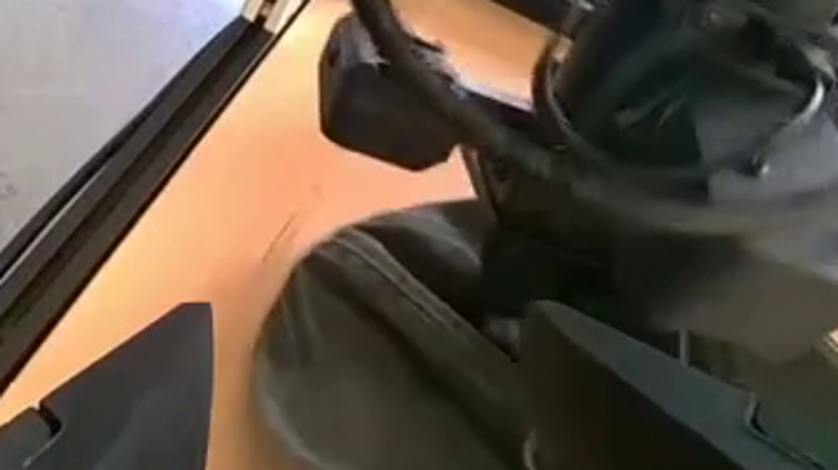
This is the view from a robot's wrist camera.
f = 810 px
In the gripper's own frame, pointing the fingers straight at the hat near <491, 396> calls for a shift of 4.7cm to the right and 9.3cm down.
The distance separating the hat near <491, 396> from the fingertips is 15.8cm.
